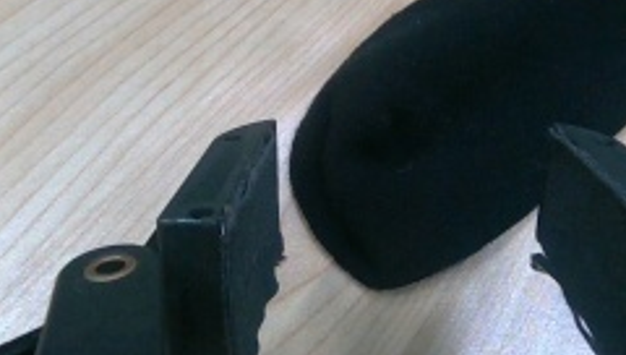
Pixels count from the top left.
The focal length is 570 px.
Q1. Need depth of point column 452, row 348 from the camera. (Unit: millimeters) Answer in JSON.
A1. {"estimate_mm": 121}

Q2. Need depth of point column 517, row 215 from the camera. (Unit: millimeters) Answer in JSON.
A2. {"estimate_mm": 138}

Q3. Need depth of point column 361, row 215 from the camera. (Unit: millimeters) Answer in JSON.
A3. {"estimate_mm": 132}

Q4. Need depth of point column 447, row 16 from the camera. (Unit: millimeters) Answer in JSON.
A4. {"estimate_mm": 157}

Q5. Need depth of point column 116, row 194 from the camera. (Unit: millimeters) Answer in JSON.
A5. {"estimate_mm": 137}

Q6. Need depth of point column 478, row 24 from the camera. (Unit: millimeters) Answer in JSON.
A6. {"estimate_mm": 158}

